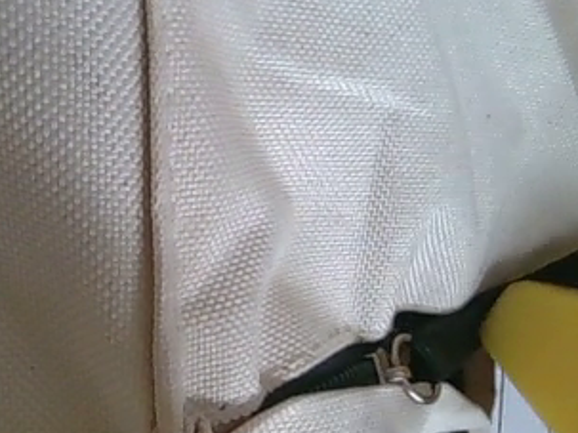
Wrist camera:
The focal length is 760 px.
The camera depth at the spot at pixel x=67, y=176 is 8.2 cm.
From the camera's viewpoint, the farther of the spot at pixel x=155, y=35 and the spot at pixel x=321, y=10 is the spot at pixel x=321, y=10.
The distance separating the spot at pixel x=155, y=46 and the spot at pixel x=6, y=189 is roughly 2.4 cm.
From the look of it, the spot at pixel x=6, y=189 is 8.1 cm from the camera.
The z-distance from the camera to the spot at pixel x=185, y=309 is 9.4 cm.
The spot at pixel x=321, y=10 and the spot at pixel x=155, y=35 are 3.3 cm apart.
A straight line from the spot at pixel x=67, y=176 to the spot at pixel x=185, y=309 would be 2.3 cm long.
